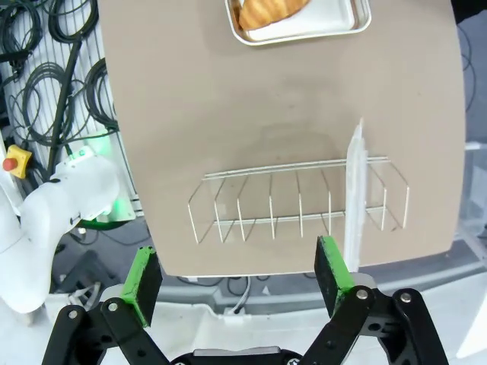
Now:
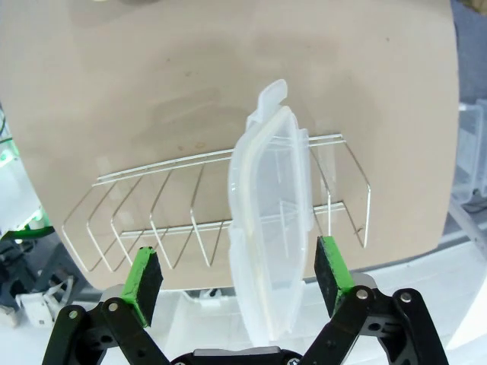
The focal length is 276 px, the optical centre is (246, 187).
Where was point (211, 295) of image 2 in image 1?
[235, 312]
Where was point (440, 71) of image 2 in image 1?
[453, 116]
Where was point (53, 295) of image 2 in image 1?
[78, 297]
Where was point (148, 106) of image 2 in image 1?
[259, 125]
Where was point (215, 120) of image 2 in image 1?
[307, 141]
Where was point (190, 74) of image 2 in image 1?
[293, 108]
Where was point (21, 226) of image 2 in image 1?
[93, 216]
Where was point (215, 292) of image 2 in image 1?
[240, 310]
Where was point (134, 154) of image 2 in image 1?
[241, 159]
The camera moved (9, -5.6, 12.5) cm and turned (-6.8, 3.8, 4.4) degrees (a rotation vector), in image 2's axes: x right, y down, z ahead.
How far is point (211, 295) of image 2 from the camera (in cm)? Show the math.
Same point in image 1: (235, 312)
Lens distortion: too large to triangulate
Estimated depth ~ 166.5 cm
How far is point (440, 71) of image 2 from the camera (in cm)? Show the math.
Same point in image 1: (453, 116)
Lens distortion: too large to triangulate
Estimated depth ~ 22.7 cm
